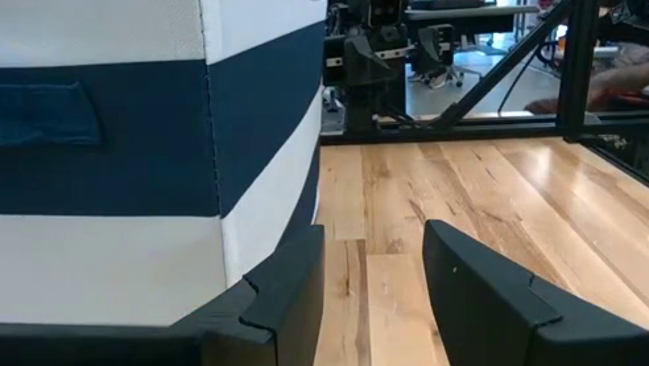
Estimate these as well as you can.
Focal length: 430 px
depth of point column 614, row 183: 0.554 m
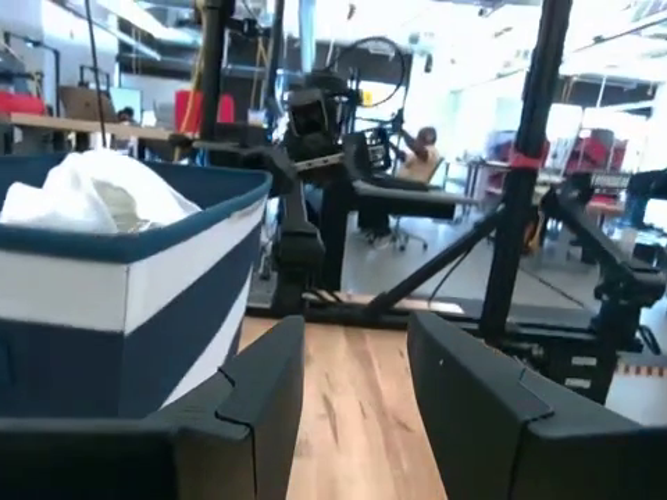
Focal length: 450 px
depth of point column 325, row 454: 0.436 m
